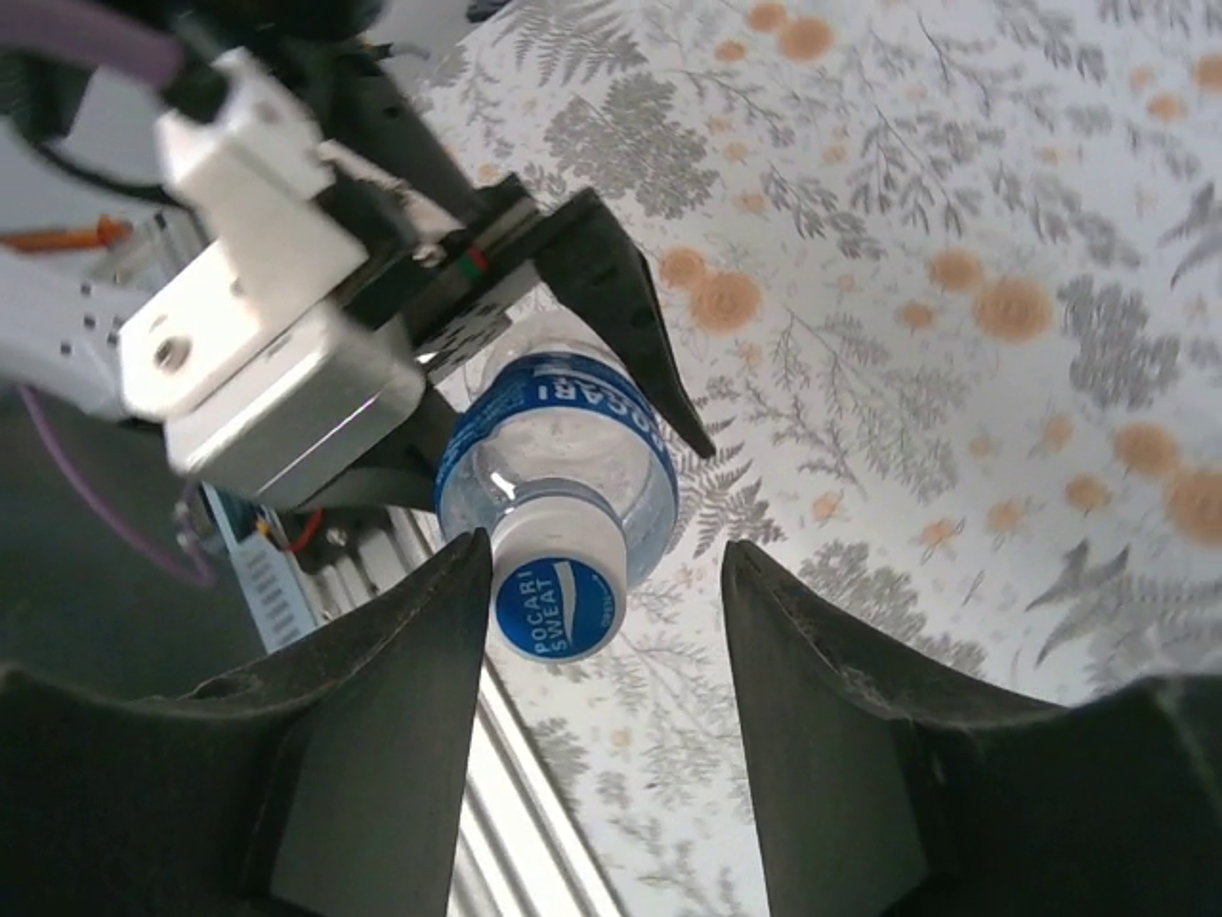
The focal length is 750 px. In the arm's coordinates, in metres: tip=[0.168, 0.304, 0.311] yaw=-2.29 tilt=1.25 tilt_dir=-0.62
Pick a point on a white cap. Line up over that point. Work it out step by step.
White cap: at (556, 597)
Going straight down, the gripper lands at: (605, 552)
Error right in the picture ≈ -0.010 m
Error up in the picture ≈ -0.009 m
Picture right, in the arm's axes = (cos(yaw), sin(yaw)) = (cos(-2.29), sin(-2.29)) = (-0.659, -0.752)
Picture up, in the arm's axes = (-sin(yaw), cos(yaw)) = (0.752, -0.659)
Move = error right * picture right + error up * picture up = -0.010 * (-0.659, -0.752) + (-0.009) * (0.752, -0.659) = (0.000, 0.013) m
Target = tip + move = (0.168, 0.304) + (0.000, 0.013) = (0.168, 0.317) m
Length of the move = sqrt(0.000^2 + 0.013^2) = 0.013 m
Already lined up (within 0.02 m)? 0.013 < 0.02, so yes
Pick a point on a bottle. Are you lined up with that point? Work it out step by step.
Bottle: at (573, 449)
Going straight down, the gripper lands at: (605, 552)
Error right in the picture ≈ -0.014 m
Error up in the picture ≈ 0.030 m
Picture right, in the arm's axes = (cos(yaw), sin(yaw)) = (cos(-2.29), sin(-2.29)) = (-0.659, -0.752)
Picture up, in the arm's axes = (-sin(yaw), cos(yaw)) = (0.752, -0.659)
Move = error right * picture right + error up * picture up = -0.014 * (-0.659, -0.752) + 0.030 * (0.752, -0.659) = (0.032, -0.009) m
Target = tip + move = (0.168, 0.304) + (0.032, -0.009) = (0.200, 0.295) m
Length of the move = sqrt(0.032^2 + (-0.009)^2) = 0.033 m
Lined up (within 0.02 m)? 0.033 >= 0.02, so no
